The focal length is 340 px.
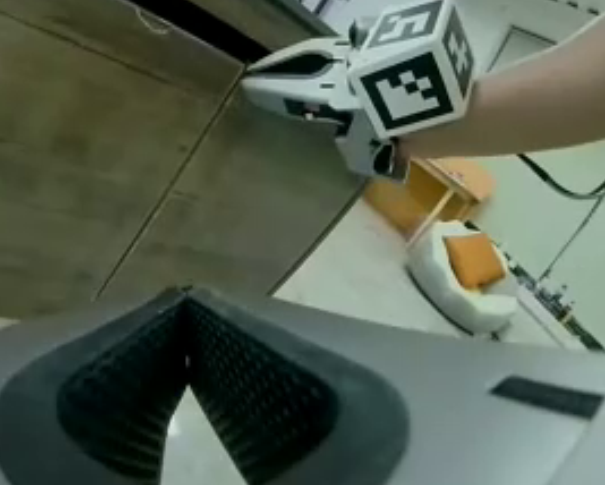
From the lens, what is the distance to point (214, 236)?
55.7 centimetres

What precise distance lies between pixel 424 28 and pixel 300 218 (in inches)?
18.23

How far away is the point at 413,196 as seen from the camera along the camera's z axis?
3.508 metres

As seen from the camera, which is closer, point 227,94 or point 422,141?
point 422,141

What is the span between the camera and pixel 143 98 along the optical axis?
313 mm

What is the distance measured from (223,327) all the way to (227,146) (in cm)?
37.2

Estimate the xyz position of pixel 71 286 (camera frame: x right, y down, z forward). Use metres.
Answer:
(-0.345, 0.093, 0.471)

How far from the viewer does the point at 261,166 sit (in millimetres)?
497

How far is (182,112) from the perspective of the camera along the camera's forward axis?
0.354m

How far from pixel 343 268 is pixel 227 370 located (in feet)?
6.263

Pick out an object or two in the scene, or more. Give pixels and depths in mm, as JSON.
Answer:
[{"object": "closed cabinet door", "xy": [26, 143], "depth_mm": 270}]

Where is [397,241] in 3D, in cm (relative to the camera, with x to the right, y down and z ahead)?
(83.5, 0.9, 323.8)

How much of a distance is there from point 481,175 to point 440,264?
1348 mm

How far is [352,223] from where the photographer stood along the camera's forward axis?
111.26 inches

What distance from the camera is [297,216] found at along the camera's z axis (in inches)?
25.33

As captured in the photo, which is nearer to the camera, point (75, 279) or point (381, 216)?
point (75, 279)

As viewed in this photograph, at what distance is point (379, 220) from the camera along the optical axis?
341.9 centimetres

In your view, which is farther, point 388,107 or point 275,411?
point 388,107
